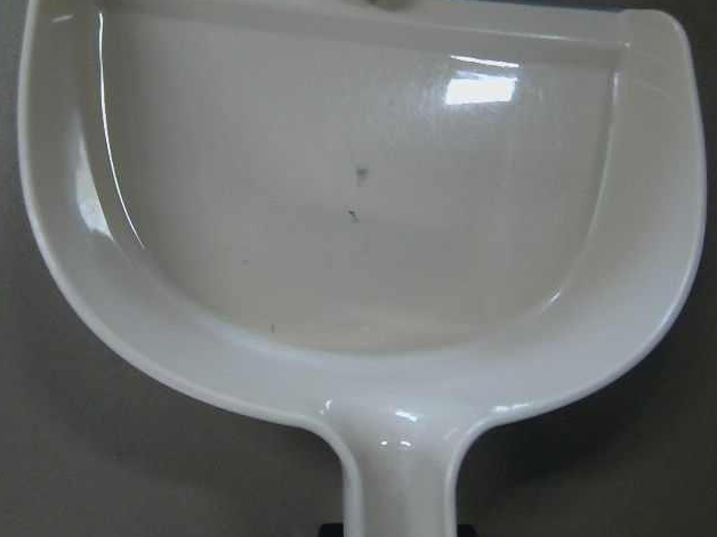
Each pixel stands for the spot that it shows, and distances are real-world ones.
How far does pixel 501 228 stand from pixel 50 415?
18.2 centimetres

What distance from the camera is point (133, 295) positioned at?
18.3 cm

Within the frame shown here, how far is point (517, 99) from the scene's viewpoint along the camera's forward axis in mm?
222

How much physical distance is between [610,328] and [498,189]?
68 millimetres

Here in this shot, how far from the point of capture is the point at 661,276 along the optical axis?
199 mm

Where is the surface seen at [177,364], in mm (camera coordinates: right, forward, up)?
(-56, 163, -29)

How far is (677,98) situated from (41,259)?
259mm

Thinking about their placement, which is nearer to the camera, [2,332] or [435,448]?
[435,448]

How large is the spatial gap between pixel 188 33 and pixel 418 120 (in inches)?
3.76

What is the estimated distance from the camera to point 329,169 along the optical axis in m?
0.208

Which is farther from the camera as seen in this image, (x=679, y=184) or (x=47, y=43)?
(x=679, y=184)

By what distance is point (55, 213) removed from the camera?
17.6cm

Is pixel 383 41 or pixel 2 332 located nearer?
pixel 2 332

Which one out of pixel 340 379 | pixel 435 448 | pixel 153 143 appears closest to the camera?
pixel 435 448

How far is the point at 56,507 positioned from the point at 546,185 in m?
0.220

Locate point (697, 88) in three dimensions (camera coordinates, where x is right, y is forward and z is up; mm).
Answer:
(153, 239, 82)

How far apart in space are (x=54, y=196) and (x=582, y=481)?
0.224m

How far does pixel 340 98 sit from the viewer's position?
211 millimetres

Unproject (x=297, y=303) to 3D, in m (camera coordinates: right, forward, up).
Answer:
(-0.023, 0.203, -0.014)

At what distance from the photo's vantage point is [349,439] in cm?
14.9

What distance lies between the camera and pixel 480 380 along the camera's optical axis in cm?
18.2

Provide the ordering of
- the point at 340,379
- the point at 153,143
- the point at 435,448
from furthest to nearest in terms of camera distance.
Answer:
1. the point at 153,143
2. the point at 340,379
3. the point at 435,448

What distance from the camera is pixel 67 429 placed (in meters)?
0.187
